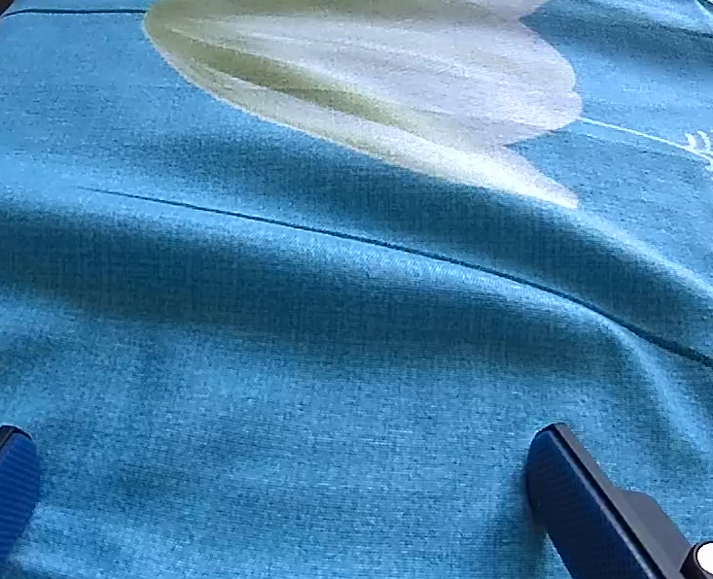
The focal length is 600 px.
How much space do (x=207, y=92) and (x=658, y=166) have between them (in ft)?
0.470

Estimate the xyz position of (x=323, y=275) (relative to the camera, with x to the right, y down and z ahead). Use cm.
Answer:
(-0.7, -0.3, 13.3)

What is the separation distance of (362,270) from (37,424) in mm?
79

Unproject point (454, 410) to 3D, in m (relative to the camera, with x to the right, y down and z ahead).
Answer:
(0.021, 0.025, 0.122)

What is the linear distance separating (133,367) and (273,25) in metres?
0.134

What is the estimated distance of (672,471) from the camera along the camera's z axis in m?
0.118

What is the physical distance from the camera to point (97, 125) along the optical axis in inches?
6.28

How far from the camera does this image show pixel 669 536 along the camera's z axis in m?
0.079

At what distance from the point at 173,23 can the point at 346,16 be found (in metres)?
0.063

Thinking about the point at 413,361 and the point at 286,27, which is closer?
the point at 413,361

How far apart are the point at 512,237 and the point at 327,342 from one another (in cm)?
5.4

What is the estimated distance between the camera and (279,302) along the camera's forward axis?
0.130 meters

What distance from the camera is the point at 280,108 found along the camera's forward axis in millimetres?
167

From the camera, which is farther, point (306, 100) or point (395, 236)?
point (306, 100)

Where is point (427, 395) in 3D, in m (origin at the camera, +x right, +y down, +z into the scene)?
(0.015, 0.022, 0.123)

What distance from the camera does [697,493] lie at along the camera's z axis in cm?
11.4

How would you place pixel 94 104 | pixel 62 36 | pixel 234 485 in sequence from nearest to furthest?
pixel 234 485
pixel 94 104
pixel 62 36

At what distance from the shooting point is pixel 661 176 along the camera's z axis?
6.70 inches

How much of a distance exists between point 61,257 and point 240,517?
73mm

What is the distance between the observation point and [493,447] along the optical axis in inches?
4.67

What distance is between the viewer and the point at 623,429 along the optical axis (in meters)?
0.123

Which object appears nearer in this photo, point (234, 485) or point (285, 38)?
point (234, 485)

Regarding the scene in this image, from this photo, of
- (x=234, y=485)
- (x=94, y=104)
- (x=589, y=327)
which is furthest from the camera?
(x=94, y=104)
